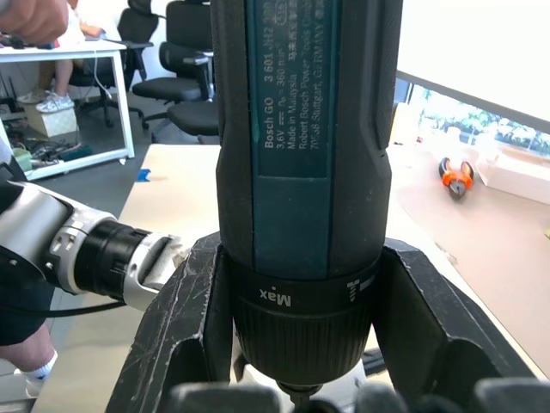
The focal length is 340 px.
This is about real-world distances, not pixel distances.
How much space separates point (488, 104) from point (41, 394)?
976mm

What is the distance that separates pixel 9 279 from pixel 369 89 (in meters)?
0.274

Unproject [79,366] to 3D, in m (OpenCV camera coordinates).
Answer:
(-0.152, 0.125, 0.258)

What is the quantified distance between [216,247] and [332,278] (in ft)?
0.087

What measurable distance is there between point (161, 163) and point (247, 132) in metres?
0.555

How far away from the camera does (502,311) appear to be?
0.323 meters

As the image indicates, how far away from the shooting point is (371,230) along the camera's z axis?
70 millimetres

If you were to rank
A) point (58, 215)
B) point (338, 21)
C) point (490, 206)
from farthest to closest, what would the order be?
point (490, 206)
point (58, 215)
point (338, 21)

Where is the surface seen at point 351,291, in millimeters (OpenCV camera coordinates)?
(16, 19, 73)

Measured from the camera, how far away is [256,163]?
6.4 centimetres

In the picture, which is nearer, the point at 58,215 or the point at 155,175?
the point at 58,215

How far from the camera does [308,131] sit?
60 mm

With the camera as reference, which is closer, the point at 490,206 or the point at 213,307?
the point at 213,307

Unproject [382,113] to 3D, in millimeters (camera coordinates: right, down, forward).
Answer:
(20, -17, 63)

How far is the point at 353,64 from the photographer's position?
5.8 cm

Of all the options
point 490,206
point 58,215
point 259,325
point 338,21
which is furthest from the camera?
point 490,206

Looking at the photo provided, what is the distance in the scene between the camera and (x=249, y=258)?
7.1 cm

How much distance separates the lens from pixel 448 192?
1.814ft

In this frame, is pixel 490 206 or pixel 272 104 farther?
pixel 490 206

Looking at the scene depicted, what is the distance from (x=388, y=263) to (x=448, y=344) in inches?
0.96

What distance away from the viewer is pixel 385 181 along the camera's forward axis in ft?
0.221

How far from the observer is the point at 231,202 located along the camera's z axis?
70mm

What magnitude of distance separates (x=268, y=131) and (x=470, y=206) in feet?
1.769
